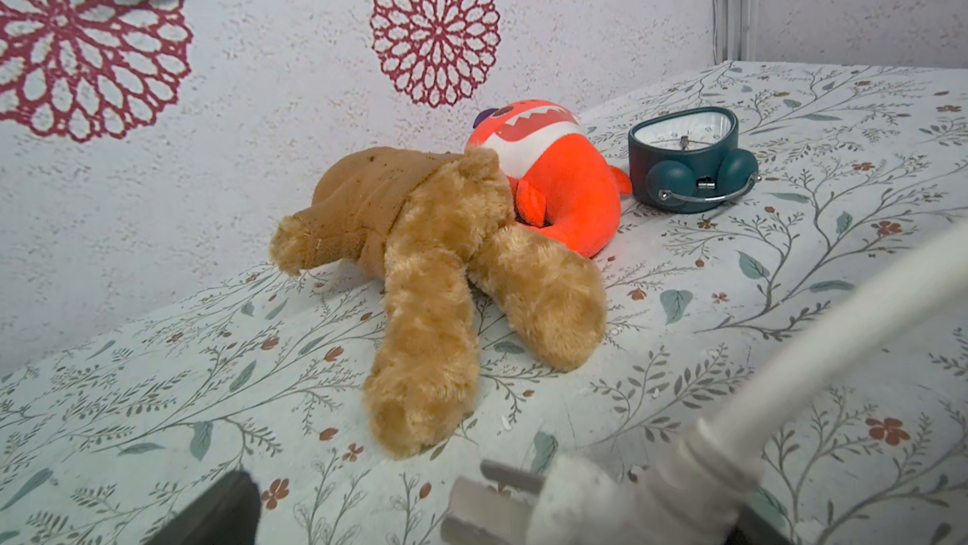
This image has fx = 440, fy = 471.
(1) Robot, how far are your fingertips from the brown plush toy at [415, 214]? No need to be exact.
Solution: ~20 cm.
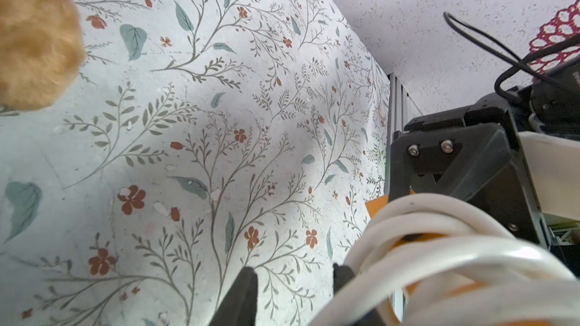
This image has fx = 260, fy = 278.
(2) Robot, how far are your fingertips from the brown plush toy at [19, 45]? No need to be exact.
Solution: ~16 cm.
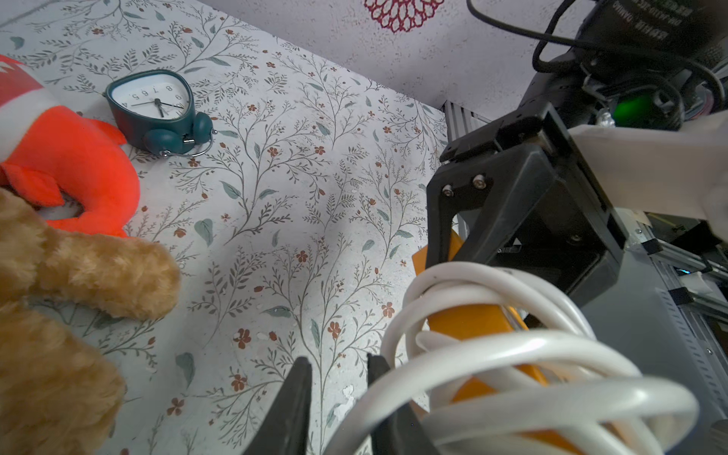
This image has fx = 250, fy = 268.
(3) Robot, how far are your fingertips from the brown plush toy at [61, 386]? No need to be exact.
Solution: ~19 cm.
